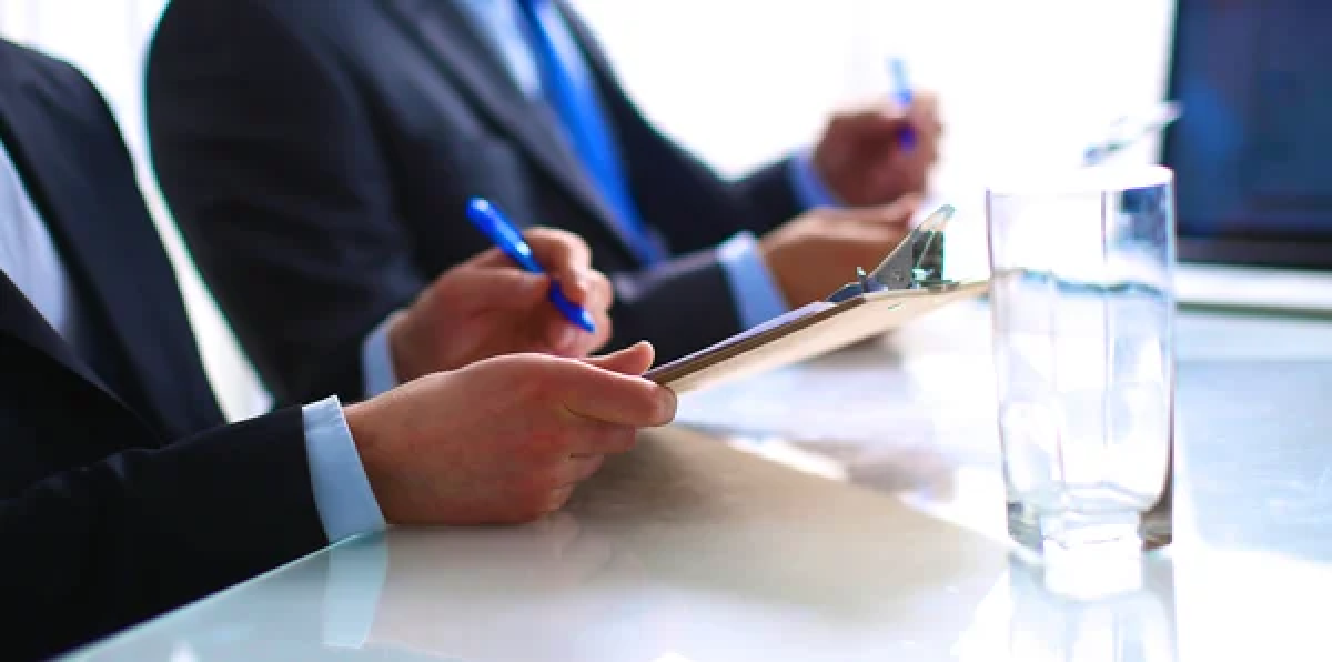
**30 mm of clearance, enough for the glass of water @ x=1084, y=349? Answer yes or no.**
No

**Estimate depth: the clipboard clip @ x=906, y=263. I need it in mm. Roughly is fine. Just the number.**
936

**What distance separates the shirt cuff @ x=338, y=474 from the blue pen @ x=522, y=256 in mm? Roughly is fine. Just the number.**
285

**How much jaw opening does the blue pen @ x=522, y=256 require in mm? Roughly is fine. Just the number.**
13

**Where along the depth axis is the clipboard @ x=835, y=316, counting from the camera in mm? Roughly is fine. Just the number.**
917

**depth of the shirt cuff @ x=338, y=474
I need it in mm. Roughly is fine. Just the number.**
968

